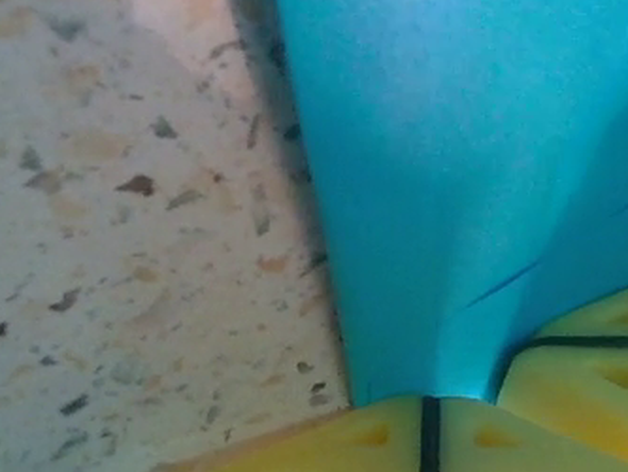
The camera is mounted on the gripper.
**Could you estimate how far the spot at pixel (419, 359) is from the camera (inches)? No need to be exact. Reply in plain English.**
Close to 3 inches.

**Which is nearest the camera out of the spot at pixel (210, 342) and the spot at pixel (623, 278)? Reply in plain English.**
The spot at pixel (210, 342), it seems.

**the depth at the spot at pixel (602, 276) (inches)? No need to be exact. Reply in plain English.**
Approximately 4 inches.

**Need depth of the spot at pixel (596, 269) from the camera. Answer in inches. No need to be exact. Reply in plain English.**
It's roughly 4 inches from the lens.

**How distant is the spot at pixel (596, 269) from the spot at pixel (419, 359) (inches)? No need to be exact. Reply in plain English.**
They're about 1 inch apart.

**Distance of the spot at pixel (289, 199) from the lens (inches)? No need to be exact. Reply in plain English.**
3 inches, roughly.

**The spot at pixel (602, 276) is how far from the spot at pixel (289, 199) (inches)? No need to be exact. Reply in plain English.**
Close to 2 inches.

